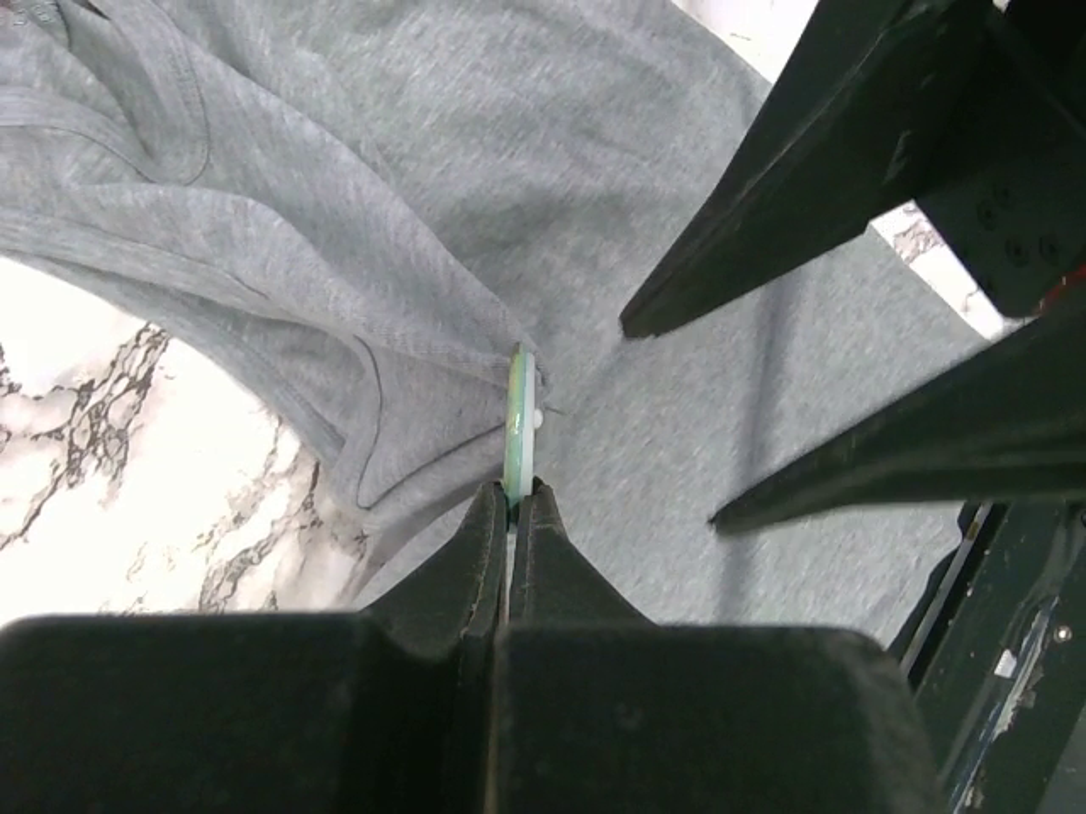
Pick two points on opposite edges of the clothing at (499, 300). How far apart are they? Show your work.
Physical size ≈ 43.2 cm
Edges: (56, 275), (965, 327)
Apparent size = √((965 − 56)² + (327 − 275)²) = 910 px
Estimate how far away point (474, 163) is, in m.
0.28
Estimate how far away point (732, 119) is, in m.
0.32
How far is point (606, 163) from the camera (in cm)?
29.7
